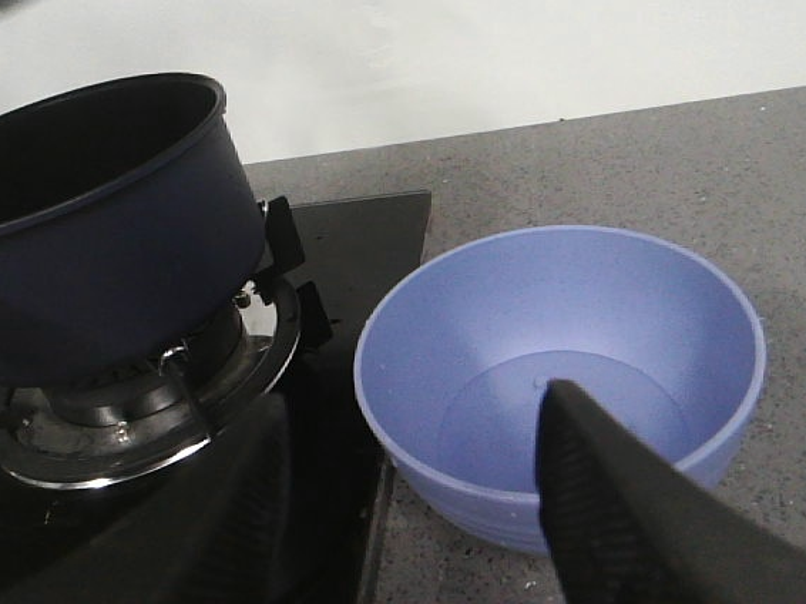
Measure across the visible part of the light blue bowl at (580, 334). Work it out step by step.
Real span: about 14.1 cm
Edge pixels: (384, 447), (750, 302)
Apparent span = sqrt((750 - 384)^2 + (447 - 302)^2) = 394 px
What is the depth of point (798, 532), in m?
0.257
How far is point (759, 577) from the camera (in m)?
0.063
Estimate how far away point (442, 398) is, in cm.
32.2
